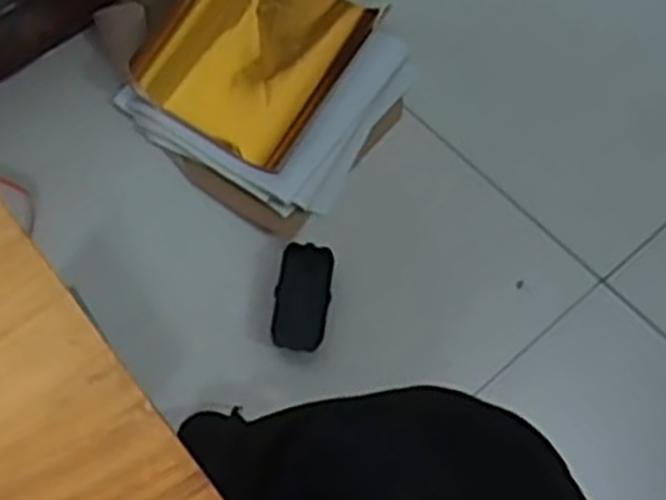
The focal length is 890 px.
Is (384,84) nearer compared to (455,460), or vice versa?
(455,460)

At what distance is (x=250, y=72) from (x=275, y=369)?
0.320 meters

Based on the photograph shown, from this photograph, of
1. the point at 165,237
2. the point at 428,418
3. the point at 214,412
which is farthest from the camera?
the point at 165,237

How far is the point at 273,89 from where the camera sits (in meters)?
0.953

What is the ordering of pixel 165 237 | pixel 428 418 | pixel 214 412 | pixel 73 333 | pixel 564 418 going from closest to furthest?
pixel 73 333 → pixel 428 418 → pixel 214 412 → pixel 165 237 → pixel 564 418

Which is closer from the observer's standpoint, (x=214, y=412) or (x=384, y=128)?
(x=214, y=412)

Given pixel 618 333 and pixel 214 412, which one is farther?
pixel 618 333

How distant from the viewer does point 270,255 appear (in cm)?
90.9

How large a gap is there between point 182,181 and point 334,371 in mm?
255

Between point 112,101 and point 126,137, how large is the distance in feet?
0.154

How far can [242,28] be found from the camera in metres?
0.973

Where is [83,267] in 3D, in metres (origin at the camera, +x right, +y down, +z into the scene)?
(-0.251, 0.018, 0.873)

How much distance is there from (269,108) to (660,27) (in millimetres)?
681

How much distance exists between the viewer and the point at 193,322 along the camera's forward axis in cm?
87.0

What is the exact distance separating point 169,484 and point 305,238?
1.891 feet

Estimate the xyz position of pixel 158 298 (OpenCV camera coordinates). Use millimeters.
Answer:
(-174, 48, 874)

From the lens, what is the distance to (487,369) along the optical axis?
3.026ft

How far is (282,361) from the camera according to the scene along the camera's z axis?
0.870m

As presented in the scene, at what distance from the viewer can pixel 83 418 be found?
352 mm

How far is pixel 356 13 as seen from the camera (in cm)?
99.9

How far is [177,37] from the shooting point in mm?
933

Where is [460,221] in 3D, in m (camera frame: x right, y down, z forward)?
(0.126, -0.028, 0.935)

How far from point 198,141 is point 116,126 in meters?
0.095
